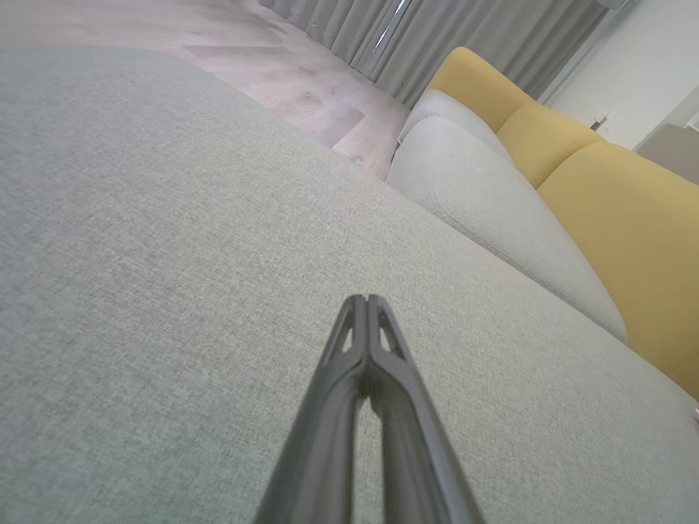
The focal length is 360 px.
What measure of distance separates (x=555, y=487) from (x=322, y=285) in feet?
0.623

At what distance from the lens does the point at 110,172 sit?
0.205 m

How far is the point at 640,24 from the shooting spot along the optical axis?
2204 mm

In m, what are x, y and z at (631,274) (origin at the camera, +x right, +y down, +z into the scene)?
(0.711, 0.031, 0.850)

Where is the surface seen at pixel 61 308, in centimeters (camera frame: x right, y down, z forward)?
(-11.5, 1.9, 14.2)

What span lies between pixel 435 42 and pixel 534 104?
4.242ft

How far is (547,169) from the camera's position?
62.88 inches

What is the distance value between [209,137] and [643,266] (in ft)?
3.312

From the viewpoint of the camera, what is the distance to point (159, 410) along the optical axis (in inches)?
5.32

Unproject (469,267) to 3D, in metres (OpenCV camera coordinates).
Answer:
(0.122, 0.006, 0.358)

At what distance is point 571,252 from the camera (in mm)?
824

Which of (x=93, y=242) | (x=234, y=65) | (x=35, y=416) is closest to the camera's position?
(x=35, y=416)

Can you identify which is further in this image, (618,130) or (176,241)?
(618,130)

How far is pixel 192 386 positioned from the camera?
146 mm

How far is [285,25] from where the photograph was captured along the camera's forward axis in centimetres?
301.9

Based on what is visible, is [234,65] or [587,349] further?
[234,65]

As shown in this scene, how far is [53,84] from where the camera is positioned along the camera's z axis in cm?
24.8

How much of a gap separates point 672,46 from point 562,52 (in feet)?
4.691

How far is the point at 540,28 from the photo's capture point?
2.948 m

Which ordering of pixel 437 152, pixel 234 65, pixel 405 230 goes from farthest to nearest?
pixel 234 65 > pixel 437 152 > pixel 405 230

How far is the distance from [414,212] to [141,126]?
0.275 metres

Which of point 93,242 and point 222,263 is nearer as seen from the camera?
point 93,242

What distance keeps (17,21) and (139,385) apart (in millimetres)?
1382
